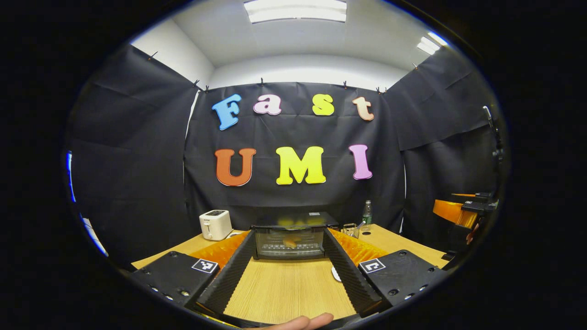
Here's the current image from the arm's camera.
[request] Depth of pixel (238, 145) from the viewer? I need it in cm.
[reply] 94.1 cm
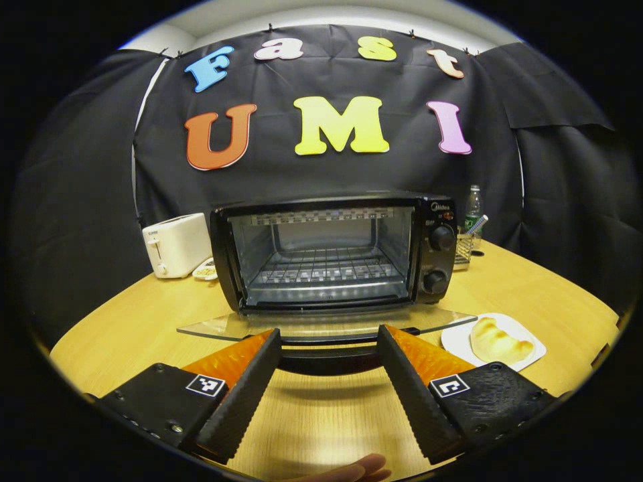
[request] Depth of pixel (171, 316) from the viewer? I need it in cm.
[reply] 27.7 cm
